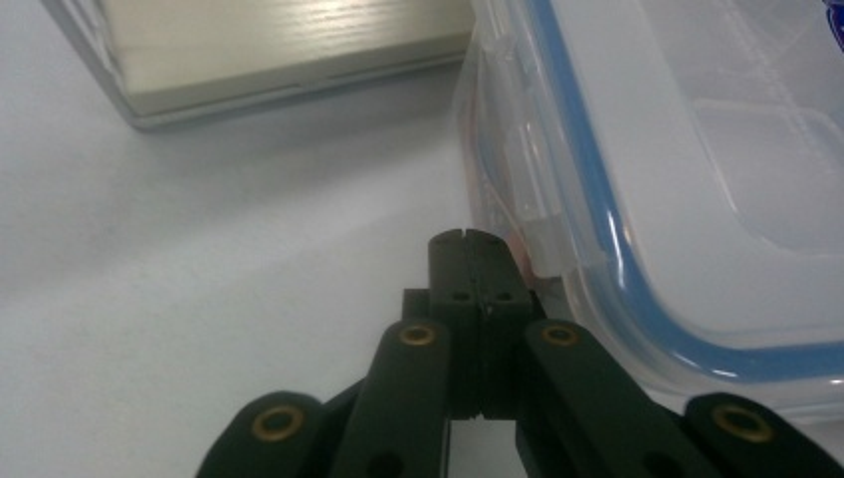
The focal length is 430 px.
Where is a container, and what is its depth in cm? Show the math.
Location: (188, 58)
Endpoints: (88, 63), (430, 63)
Size in the image = 430 - 88 = 342 px
Actual size: about 10.8 cm
Distance = focal length * actual size / size in the image = 430 * 10.8 / 342 = 13.6 cm
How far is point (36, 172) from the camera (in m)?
0.124
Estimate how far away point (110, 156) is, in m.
0.130
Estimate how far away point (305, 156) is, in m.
0.141
